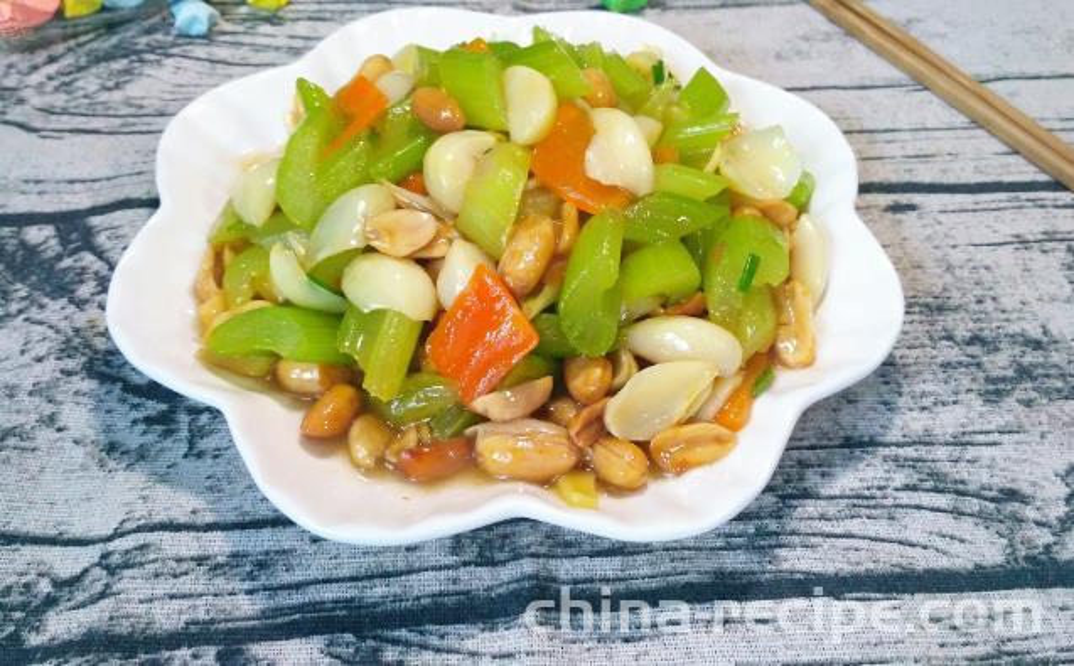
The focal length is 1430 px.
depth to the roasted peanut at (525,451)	0.289 m
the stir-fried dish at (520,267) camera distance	0.293 m
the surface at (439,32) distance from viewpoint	0.386 m
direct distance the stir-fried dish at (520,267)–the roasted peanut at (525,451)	0.038 m
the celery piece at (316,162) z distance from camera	0.316 m
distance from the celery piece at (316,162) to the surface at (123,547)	0.093 m
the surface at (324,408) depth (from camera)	0.297 m
